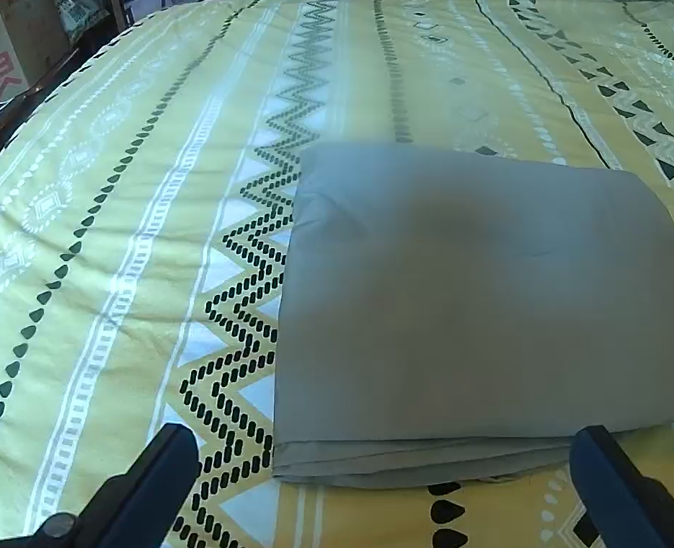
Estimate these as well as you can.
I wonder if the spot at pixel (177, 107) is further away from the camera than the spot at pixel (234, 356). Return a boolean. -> True
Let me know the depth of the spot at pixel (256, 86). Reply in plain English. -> Its depth is about 0.613 metres.
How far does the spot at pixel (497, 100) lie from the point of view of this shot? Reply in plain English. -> 0.574 metres, roughly.
